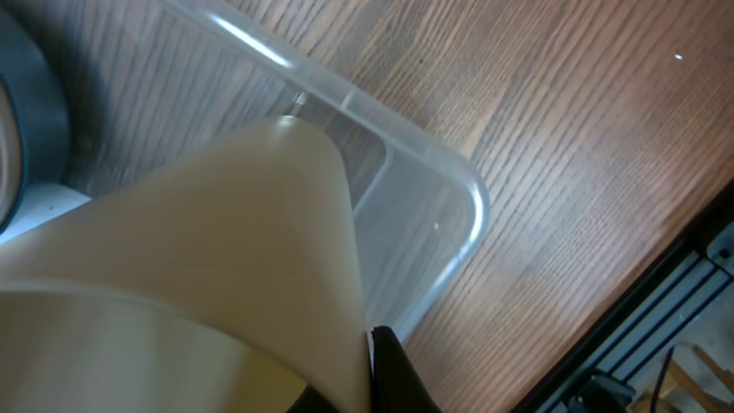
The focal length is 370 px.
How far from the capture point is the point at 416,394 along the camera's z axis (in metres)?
0.061

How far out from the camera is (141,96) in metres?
0.241

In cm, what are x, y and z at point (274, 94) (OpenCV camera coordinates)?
(-6.2, -7.5, 24.7)

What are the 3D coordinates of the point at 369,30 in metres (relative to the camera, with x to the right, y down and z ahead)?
(0.001, -0.114, 0.238)

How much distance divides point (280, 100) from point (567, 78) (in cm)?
19.9

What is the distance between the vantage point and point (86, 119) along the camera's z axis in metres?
0.243

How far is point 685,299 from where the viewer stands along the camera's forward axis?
313 mm

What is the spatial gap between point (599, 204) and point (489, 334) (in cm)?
14.4

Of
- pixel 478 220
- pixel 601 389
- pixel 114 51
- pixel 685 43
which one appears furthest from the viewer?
pixel 601 389

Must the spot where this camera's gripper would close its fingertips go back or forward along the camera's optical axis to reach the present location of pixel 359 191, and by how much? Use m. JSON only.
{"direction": "forward", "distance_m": 0.181}

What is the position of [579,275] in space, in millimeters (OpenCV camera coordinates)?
(182, 59, 319)

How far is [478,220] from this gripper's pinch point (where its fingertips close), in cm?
7.3

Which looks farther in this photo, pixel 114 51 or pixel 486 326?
pixel 486 326

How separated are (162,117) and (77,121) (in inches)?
2.15

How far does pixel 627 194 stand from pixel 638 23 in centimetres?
12.5

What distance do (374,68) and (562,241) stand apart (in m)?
0.206

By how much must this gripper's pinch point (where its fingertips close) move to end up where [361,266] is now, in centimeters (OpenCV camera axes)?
(-0.4, 1.4, 20.5)

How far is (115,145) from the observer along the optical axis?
25.0cm

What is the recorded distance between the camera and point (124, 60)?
23.3cm

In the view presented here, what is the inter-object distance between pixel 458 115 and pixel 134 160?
22.6 cm

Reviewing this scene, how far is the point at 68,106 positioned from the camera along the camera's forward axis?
23.5 centimetres

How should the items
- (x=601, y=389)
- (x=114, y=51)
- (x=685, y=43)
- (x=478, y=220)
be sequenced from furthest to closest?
(x=601, y=389) > (x=685, y=43) > (x=114, y=51) > (x=478, y=220)

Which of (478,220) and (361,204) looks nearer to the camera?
(478,220)

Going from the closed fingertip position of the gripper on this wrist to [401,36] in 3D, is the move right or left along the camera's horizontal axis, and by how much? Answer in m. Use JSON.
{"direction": "right", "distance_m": 0.023}

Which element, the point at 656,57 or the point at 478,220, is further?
the point at 656,57

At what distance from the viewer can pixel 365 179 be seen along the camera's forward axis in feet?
0.896

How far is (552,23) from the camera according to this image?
24.5 cm
